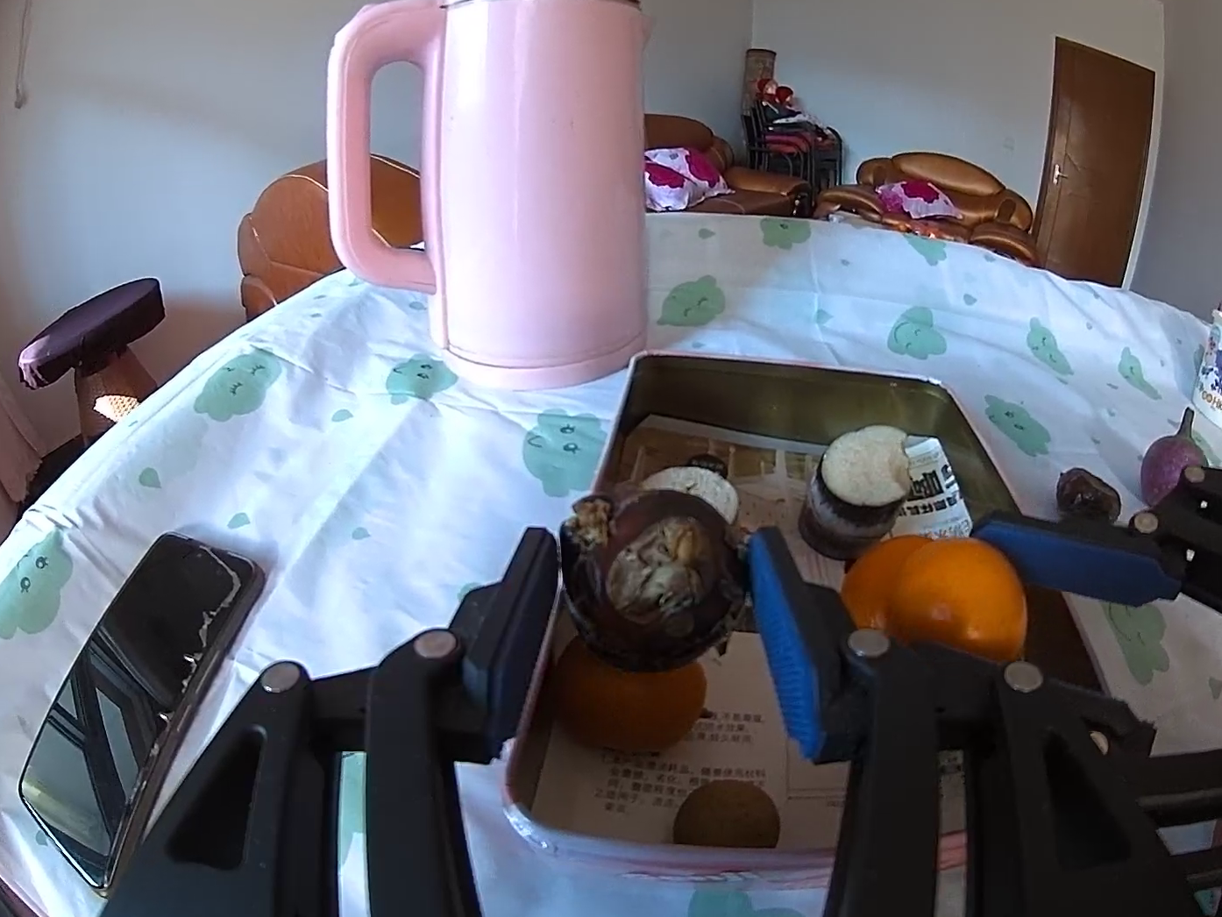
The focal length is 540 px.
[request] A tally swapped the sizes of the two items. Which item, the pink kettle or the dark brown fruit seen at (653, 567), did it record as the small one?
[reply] the pink kettle
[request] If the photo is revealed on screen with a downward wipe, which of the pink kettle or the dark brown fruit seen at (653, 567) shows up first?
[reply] the pink kettle
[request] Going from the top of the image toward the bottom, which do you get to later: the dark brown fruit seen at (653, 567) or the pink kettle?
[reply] the dark brown fruit
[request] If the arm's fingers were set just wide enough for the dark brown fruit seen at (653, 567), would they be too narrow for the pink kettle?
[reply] yes
